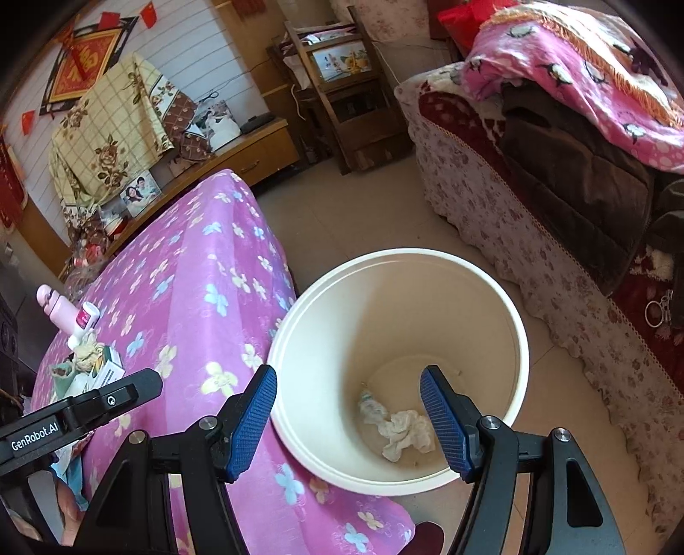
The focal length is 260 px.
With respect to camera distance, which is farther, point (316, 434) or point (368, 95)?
point (368, 95)

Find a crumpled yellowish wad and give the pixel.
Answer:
(87, 351)

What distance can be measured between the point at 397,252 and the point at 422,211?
0.688 meters

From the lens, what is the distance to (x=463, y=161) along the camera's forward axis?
48.2 centimetres

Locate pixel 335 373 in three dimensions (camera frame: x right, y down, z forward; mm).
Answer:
(-14, 108, 397)

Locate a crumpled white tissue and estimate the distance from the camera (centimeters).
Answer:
(405, 433), 38.6 centimeters

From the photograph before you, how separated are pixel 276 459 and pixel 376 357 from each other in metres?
0.290

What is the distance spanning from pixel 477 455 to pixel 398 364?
0.418 m

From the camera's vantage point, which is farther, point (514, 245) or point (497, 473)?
point (514, 245)

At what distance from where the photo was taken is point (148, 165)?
3.525 feet

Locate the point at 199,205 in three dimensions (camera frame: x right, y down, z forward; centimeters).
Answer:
(-31.1, -21.1, 47.4)

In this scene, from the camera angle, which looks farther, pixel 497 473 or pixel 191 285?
pixel 191 285

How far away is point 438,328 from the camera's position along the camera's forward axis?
378 millimetres

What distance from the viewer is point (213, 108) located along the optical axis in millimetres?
1096

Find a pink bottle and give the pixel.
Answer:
(63, 314)

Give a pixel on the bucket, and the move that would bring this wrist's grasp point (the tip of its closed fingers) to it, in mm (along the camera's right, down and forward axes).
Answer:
(518, 336), offset (155, -7, 70)

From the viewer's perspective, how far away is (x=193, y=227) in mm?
395

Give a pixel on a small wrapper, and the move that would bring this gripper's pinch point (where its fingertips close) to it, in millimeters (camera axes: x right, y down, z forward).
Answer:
(372,405), offset (46, 140, 303)

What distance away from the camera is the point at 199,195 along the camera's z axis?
0.523 meters

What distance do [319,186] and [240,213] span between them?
0.911m

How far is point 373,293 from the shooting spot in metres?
0.352

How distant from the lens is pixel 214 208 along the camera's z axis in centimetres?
41.6
